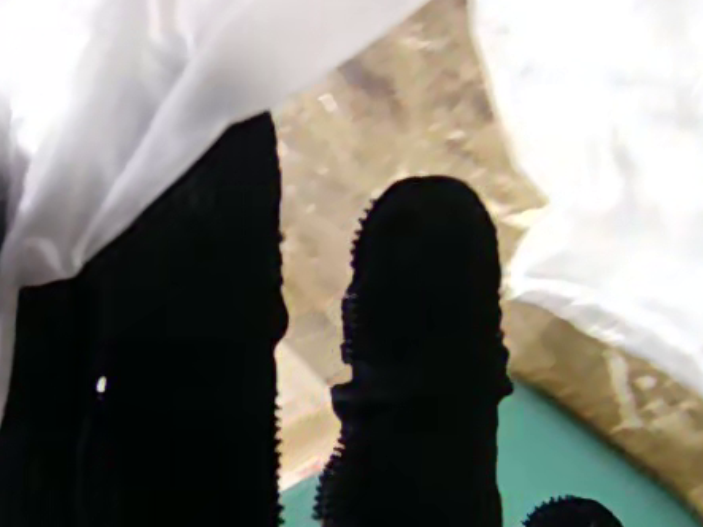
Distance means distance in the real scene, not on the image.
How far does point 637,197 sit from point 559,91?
3.8 centimetres

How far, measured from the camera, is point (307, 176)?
49.7cm

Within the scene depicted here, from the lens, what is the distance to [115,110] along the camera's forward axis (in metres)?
0.095

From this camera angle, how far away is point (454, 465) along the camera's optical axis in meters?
0.116

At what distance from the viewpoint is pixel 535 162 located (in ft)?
1.023

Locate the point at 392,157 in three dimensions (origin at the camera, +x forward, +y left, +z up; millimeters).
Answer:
(394, -14, 44)

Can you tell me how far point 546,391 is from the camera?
15.76 inches

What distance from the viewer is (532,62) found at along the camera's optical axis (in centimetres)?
28.5

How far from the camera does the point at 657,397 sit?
0.332 m

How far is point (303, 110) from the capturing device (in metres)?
0.450

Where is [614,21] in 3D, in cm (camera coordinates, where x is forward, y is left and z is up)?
(25.0, -6.2, 5.9)

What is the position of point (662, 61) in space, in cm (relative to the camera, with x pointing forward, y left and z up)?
(24.3, -7.2, 4.8)

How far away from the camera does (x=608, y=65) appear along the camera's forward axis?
0.259m
